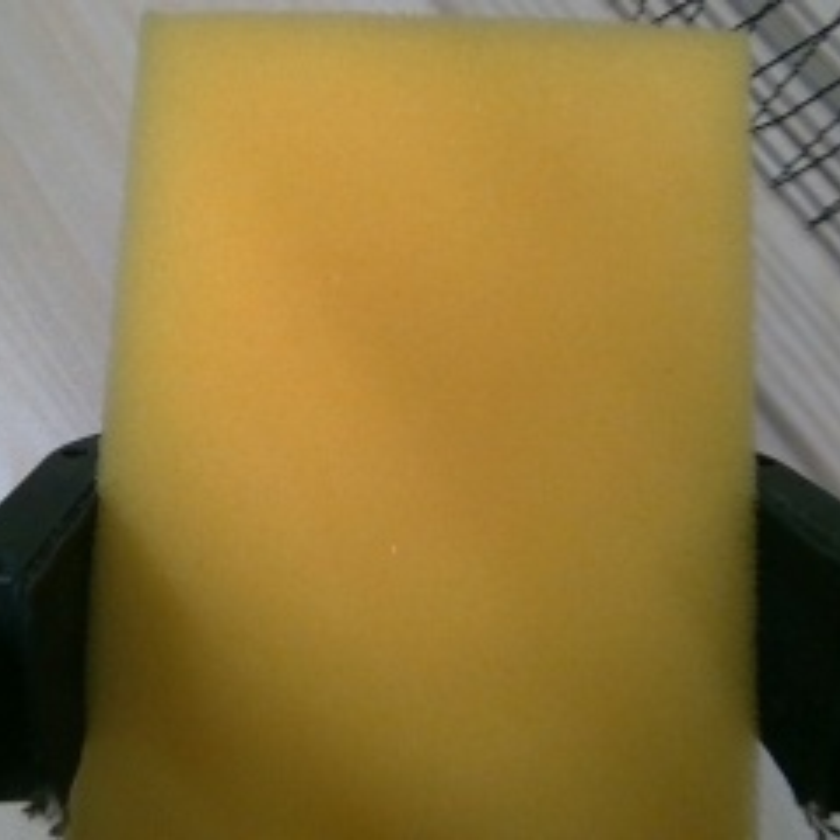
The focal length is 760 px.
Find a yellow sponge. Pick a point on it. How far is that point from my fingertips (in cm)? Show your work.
Where the fingertips would meet: pixel (387, 464), depth ≈ 11.2 cm
Yellow sponge: pixel (428, 435), depth ≈ 7.5 cm
Forward = object depth − fingertip depth = 7.5 − 11.2 = -3.7 cm
Right of the fingertips ≈ 0.1 cm
Down from the fingertips ≈ -0.5 cm
Total distance = √(forward² + right² + down²) = √((-3.7)² + 0.1² + (-0.5)²) = 3.7 cm
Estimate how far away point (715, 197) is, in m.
0.08
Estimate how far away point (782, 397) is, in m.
0.17
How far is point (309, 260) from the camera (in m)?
0.08
